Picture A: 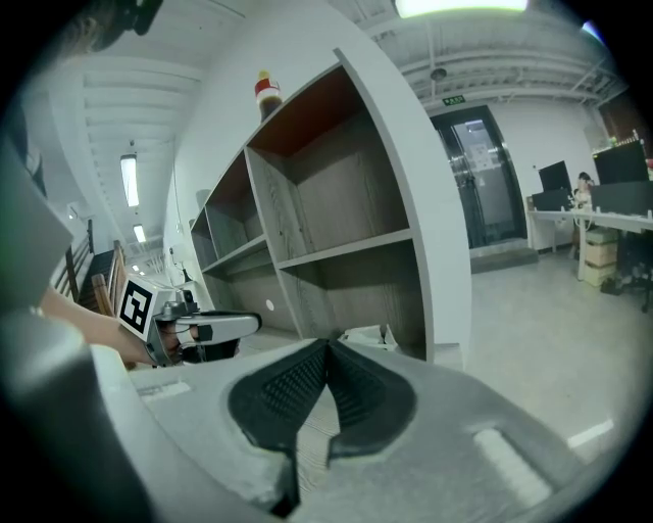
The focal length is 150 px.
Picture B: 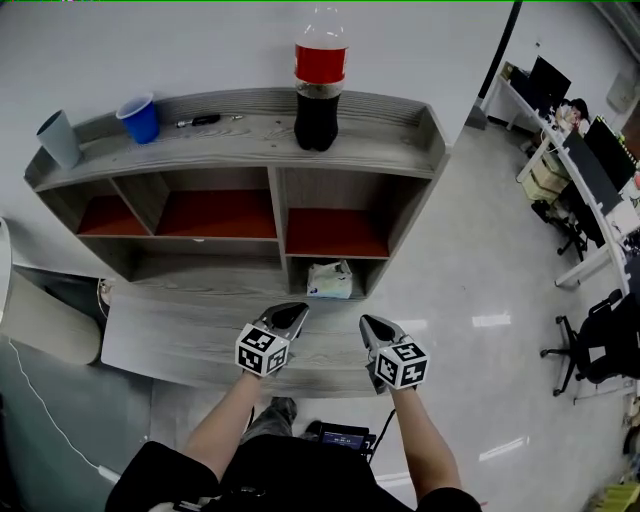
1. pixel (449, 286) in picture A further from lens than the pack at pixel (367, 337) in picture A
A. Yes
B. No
B
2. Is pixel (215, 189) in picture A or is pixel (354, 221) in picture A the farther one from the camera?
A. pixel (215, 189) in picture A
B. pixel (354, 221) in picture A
A
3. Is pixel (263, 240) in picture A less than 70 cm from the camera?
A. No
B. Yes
B
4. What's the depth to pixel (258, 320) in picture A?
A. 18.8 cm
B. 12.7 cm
A
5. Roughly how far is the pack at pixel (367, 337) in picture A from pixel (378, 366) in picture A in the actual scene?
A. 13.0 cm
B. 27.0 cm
B
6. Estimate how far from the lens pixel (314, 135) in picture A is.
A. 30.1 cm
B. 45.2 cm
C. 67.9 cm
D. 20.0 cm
A
